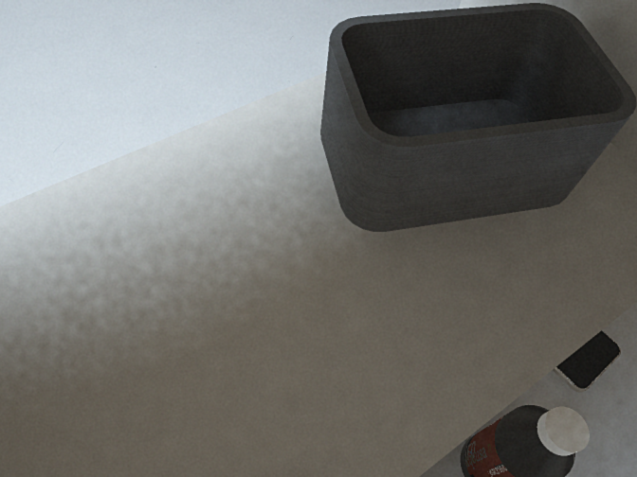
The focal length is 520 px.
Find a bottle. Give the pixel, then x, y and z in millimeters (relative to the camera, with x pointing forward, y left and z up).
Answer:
(526, 444), at (372, -150, -148)

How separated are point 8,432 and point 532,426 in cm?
32.9

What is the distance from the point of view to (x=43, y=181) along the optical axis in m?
0.618

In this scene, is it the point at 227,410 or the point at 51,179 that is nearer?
the point at 227,410

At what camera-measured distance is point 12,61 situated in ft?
2.374

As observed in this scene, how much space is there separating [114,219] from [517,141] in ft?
0.659

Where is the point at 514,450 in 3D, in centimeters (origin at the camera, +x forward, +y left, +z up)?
(38.1, -14.4, -15.6)

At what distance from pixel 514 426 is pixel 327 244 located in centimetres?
23.0

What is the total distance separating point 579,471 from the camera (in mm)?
483

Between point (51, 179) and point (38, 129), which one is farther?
point (38, 129)

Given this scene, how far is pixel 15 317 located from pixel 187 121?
48.8 centimetres

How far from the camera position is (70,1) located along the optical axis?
31.56 inches

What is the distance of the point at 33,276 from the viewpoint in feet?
0.812

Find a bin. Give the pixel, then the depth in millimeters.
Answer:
(464, 92), 319 millimeters

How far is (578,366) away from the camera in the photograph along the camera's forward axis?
0.529 meters

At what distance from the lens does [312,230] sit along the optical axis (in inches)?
10.71

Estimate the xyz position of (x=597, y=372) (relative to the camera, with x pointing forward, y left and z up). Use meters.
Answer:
(0.527, -0.284, -0.136)

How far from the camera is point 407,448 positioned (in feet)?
0.713

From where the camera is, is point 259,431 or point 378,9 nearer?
point 259,431
